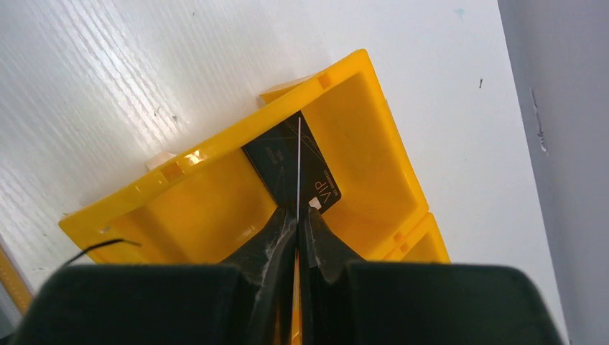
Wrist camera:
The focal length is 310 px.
Pixel (123, 201) is how far from the camera?
~5.1 inches.
pixel (421, 67) or pixel (26, 233) nearer to camera
Pixel (26, 233).
quick check: pixel (165, 93) or pixel (467, 29) closer to cam?
Pixel (165, 93).
